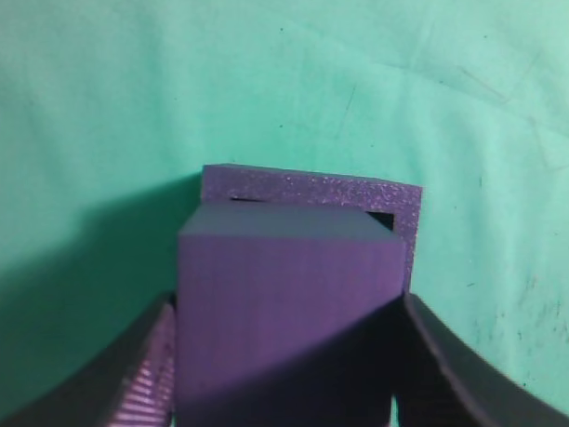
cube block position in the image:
(290, 308)
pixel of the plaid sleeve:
Not found.
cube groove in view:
Y.
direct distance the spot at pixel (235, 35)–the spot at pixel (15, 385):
22.4 cm.
